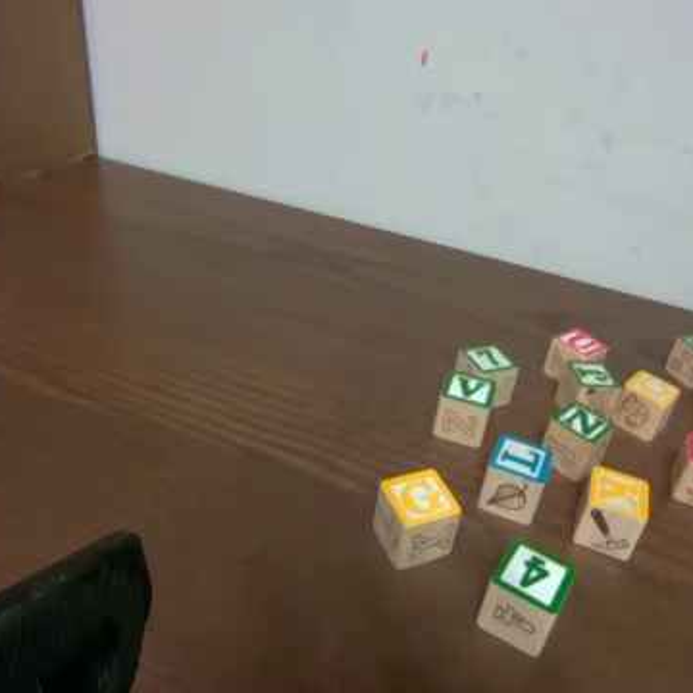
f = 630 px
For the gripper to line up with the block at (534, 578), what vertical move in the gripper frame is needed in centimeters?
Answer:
13 centimetres down
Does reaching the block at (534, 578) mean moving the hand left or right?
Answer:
right
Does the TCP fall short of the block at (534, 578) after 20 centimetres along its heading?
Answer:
no
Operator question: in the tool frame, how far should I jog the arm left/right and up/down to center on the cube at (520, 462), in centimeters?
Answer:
4 centimetres right and 12 centimetres down
